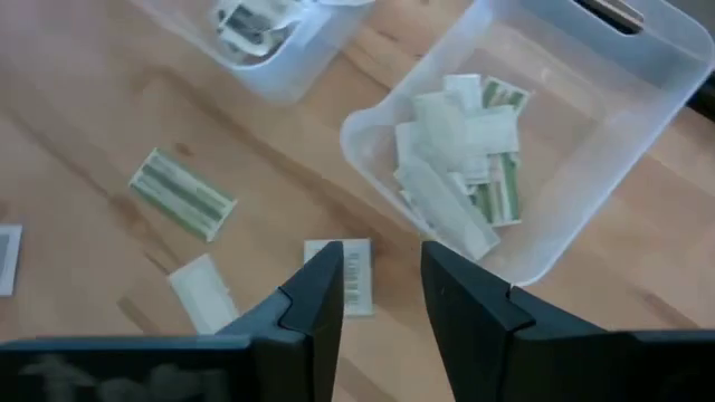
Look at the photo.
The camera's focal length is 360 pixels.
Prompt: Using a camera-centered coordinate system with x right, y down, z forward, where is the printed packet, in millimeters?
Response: -1, 57, 274

